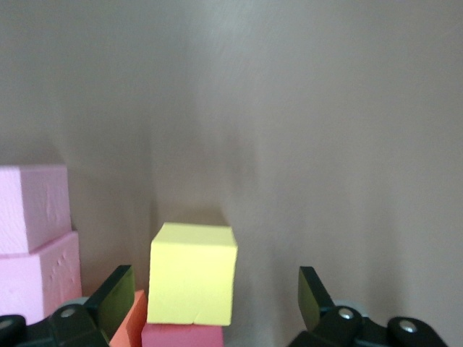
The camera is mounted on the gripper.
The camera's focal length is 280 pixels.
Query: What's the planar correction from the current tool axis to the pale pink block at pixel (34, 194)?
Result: left 5.2 in, up 1.8 in
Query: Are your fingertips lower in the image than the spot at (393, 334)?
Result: no
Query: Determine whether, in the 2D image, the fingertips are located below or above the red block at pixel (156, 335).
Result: above
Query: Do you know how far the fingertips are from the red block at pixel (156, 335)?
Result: approx. 2.7 in
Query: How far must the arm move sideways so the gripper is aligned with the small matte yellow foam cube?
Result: left 0.7 in
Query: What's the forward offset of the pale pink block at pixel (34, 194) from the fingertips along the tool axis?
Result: approx. 1.5 in
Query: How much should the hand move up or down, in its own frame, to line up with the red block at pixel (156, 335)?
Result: down 1.9 in
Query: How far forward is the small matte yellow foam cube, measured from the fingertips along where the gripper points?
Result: approx. 1.0 in
